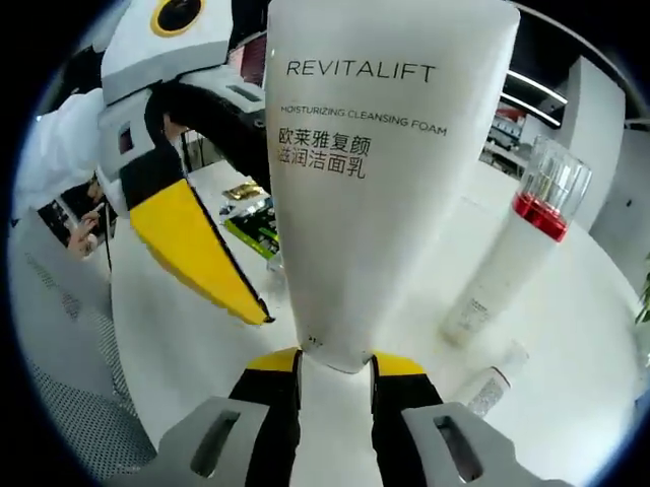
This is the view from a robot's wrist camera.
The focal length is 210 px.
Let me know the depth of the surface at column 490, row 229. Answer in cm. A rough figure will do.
About 30 cm.
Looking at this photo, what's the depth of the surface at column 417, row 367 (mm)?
About 84 mm.
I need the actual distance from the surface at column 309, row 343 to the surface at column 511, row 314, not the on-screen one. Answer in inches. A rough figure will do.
About 9 in.
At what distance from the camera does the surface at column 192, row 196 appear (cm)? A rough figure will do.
About 5 cm.
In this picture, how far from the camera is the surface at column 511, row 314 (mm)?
About 173 mm.
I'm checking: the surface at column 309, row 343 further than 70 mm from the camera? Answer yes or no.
Yes.
